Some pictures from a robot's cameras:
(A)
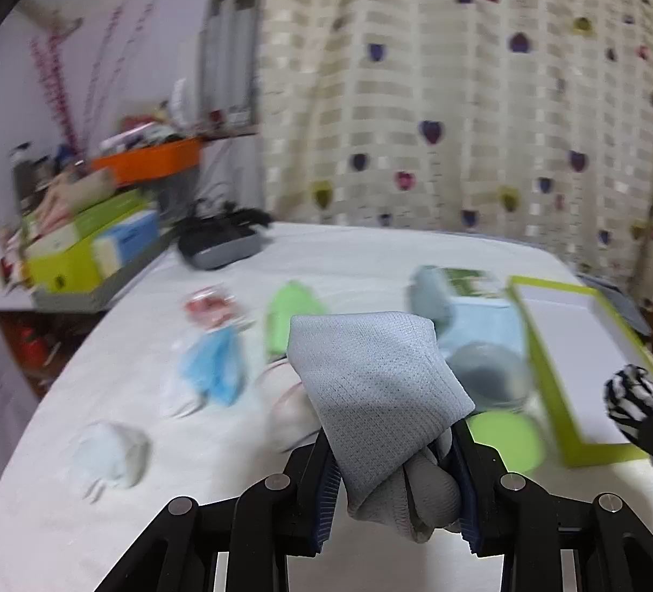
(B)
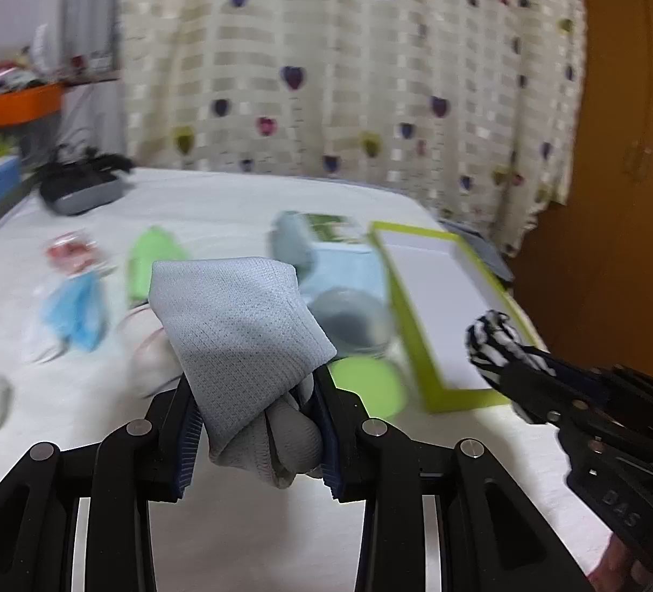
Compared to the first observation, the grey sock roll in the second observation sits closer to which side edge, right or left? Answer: Left.
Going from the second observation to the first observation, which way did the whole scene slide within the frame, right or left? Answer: Right.
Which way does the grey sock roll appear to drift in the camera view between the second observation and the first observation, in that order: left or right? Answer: Right.
